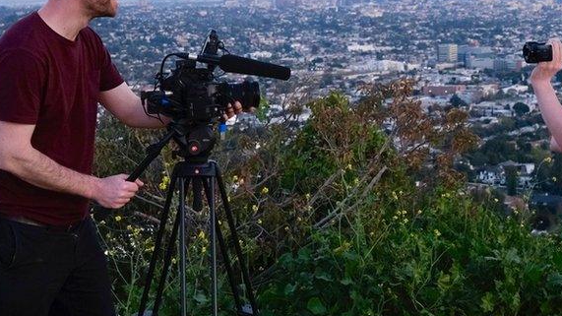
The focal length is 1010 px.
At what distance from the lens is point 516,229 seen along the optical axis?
210 inches

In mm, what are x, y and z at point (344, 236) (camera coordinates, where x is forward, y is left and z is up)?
(5220, -333, -409)

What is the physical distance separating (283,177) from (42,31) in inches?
123

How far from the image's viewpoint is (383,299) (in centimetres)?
463

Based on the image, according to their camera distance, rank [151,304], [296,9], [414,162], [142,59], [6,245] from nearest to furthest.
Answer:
[6,245], [151,304], [414,162], [142,59], [296,9]

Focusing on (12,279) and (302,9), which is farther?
(302,9)

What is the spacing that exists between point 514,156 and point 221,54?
15.6 feet

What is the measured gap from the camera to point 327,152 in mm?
6393

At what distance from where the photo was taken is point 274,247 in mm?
5945

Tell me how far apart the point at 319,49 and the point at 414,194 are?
520 centimetres

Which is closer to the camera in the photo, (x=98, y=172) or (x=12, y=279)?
(x=12, y=279)

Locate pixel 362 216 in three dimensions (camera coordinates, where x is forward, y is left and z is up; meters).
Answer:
(5.57, -0.45, -0.32)

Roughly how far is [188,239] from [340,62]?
4.38m

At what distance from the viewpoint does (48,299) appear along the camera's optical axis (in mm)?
3591

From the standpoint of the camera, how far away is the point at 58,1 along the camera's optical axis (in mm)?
3523

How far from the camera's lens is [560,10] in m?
18.9

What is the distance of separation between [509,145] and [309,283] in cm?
388

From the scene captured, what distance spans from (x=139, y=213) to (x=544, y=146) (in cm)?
363

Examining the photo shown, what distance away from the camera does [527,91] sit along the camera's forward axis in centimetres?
1062

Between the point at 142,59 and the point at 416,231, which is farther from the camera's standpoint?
the point at 142,59

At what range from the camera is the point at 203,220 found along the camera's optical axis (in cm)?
577

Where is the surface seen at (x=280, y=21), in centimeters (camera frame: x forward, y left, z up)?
(1426, 1, 193)

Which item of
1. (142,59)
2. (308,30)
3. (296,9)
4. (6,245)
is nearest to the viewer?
(6,245)
